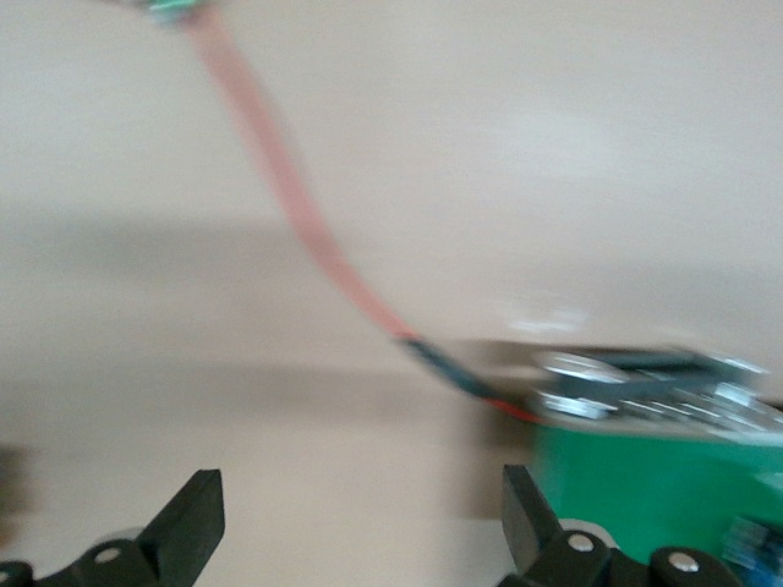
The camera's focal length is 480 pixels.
Q: For the belt at x=661, y=491, what's the left/right correction for the gripper in m?
A: Right: 0.136m
Q: Along the line the hand is pointing, how far ahead of the fingertips does the belt at x=661, y=491 lie in m?
A: 0.055m
